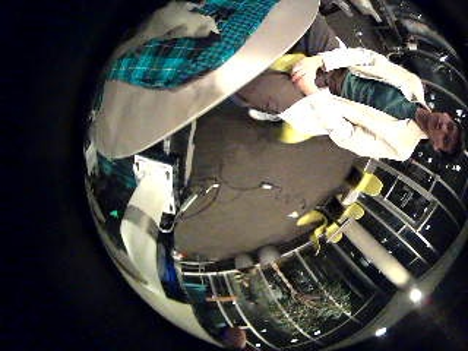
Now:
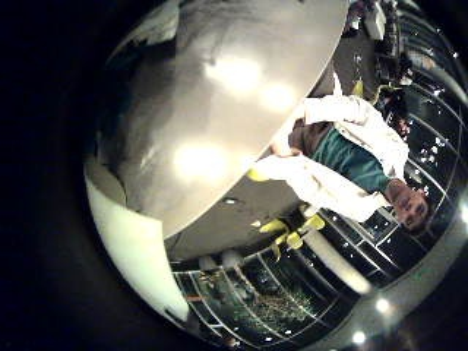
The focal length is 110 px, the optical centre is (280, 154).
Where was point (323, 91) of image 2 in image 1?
[332, 46]
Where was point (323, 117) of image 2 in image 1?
[339, 65]
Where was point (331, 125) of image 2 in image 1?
[347, 70]
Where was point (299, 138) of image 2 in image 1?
[323, 84]
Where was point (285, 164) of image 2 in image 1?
[317, 100]
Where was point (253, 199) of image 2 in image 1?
[289, 185]
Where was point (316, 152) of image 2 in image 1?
[342, 93]
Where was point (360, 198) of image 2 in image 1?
[395, 125]
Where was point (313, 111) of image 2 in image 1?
[329, 61]
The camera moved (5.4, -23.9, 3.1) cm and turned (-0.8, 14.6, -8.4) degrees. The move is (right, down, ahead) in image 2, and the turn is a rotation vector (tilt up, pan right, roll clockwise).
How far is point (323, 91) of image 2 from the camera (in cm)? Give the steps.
Same point in image 1: (332, 46)
Lens distortion: too large to triangulate
Estimated depth ≈ 37.0 cm
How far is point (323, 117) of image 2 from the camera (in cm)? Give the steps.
Same point in image 1: (339, 65)
Lens distortion: too large to triangulate
Estimated depth ≈ 37.8 cm
